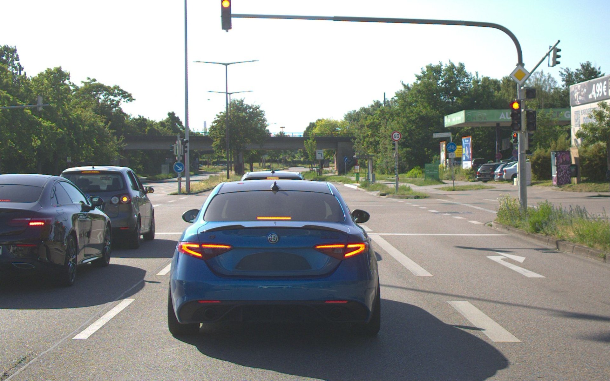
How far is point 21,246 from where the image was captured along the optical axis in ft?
42.1

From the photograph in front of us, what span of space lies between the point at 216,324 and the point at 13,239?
4.90 m

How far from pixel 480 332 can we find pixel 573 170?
169 ft

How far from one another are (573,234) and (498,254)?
3041mm

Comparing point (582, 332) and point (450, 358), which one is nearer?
point (450, 358)

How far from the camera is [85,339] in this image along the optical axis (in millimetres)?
9750

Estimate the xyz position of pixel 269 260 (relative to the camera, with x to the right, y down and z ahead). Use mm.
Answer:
(-274, 603, 8948)

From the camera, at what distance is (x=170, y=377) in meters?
8.10

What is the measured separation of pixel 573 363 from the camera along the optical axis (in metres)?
8.78

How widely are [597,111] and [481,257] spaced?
5373 centimetres

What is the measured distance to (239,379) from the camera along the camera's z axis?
7875mm

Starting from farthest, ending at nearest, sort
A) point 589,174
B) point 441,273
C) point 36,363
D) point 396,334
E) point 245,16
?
point 589,174 → point 245,16 → point 441,273 → point 396,334 → point 36,363

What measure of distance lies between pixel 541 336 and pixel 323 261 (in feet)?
8.22

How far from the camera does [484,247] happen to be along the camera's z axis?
71.8 ft

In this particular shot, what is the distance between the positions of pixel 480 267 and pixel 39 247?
24.1ft

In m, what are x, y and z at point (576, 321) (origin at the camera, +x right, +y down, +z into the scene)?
(2.83, 1.38, 11.24)

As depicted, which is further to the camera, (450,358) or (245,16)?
(245,16)

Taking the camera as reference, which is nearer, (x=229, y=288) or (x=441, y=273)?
(x=229, y=288)

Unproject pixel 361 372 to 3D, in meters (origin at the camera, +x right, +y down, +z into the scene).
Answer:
(0.44, 1.40, 8.27)

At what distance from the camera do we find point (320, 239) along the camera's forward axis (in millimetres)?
9049

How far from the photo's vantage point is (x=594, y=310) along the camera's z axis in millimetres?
12146

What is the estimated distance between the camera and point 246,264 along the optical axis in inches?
356

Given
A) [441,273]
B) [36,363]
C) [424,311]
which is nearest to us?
[36,363]
